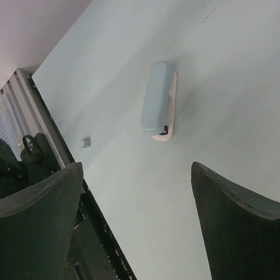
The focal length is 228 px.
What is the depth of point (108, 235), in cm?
34.3
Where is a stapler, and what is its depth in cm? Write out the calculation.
Location: (158, 101)
Opposite edges: (156, 139), (161, 61)
Apparent size = √((161 - 156)² + (139 - 61)²) = 78 px
Real size ≈ 10.8 cm
Depth = focal length × real size / apparent size = 228 × 10.8 / 78 = 31.6 cm
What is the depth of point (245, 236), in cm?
7.2
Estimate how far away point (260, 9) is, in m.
0.297
